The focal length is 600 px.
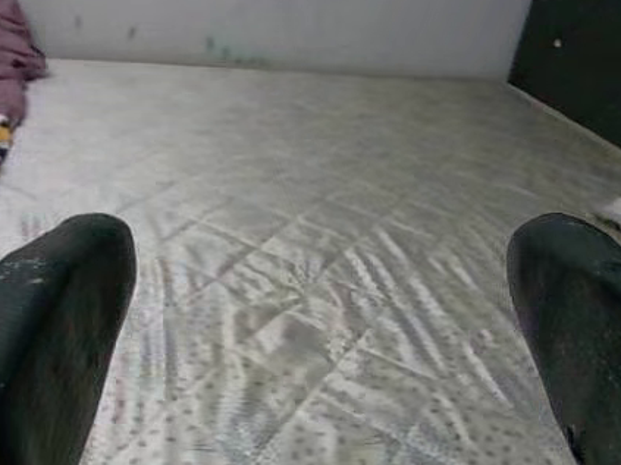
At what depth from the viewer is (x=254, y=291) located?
2.353ft

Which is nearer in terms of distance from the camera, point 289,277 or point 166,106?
point 289,277

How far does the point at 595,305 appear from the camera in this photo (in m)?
0.08

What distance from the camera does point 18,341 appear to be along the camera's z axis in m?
0.06

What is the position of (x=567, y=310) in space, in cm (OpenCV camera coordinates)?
(3.6, 1.1, 8.5)

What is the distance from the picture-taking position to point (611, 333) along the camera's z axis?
0.07 meters

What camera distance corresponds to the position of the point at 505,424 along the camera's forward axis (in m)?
0.60

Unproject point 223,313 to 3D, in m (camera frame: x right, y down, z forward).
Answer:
(-0.098, 0.091, 0.675)

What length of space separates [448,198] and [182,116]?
526 millimetres

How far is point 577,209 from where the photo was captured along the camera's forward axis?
1.06 m

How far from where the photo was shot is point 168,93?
124.5 cm

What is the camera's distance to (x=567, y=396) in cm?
8.7

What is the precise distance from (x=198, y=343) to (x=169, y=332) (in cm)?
3.6

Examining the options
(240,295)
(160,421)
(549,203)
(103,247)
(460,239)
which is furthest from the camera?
(549,203)

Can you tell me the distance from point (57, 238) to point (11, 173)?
0.88 m

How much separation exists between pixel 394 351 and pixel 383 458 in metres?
0.14

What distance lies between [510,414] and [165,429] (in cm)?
33.9

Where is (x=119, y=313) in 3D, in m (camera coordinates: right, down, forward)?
(-0.032, 0.014, 0.099)

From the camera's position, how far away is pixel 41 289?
0.231 feet

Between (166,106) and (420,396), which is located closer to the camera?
(420,396)

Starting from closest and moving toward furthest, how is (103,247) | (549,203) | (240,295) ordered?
(103,247) → (240,295) → (549,203)

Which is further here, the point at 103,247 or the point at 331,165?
the point at 331,165

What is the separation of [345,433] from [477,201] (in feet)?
1.89
